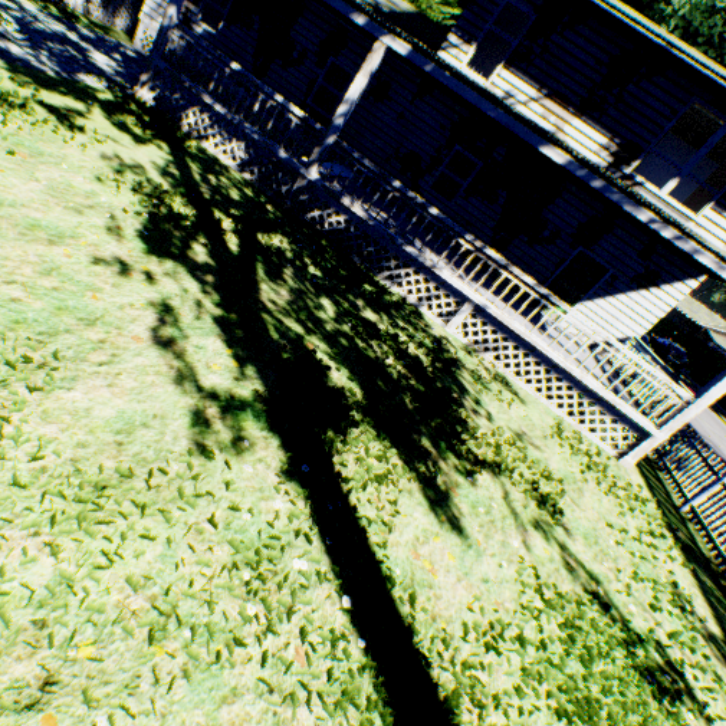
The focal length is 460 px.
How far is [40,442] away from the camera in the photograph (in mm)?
3188

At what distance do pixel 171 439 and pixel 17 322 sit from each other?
173cm

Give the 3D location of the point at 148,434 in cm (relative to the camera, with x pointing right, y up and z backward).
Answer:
(-185, -60, -385)

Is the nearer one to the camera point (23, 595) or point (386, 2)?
point (23, 595)

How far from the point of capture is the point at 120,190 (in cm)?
680

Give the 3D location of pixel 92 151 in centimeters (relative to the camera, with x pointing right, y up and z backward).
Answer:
(-461, 360, -725)

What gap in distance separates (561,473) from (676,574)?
2.26 m

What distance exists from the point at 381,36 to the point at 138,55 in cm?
1097

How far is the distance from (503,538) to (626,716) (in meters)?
1.84

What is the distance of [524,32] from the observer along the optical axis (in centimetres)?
1286

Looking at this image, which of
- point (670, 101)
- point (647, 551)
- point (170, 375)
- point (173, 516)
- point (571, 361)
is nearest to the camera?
point (173, 516)

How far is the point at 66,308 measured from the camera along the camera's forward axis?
14.2 ft

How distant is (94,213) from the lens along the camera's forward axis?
19.3ft

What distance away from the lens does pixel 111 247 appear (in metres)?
5.52

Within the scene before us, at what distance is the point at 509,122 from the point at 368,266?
4270mm

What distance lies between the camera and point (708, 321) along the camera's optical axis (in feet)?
220

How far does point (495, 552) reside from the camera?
5643 mm

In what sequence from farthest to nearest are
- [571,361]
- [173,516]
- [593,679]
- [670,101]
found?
[670,101] → [571,361] → [593,679] → [173,516]

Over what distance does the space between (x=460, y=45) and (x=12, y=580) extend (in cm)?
1594

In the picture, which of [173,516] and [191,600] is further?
[173,516]

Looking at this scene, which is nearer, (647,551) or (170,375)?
(170,375)

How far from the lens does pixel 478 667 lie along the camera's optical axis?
163 inches

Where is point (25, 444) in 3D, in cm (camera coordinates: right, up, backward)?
(-242, -58, -314)
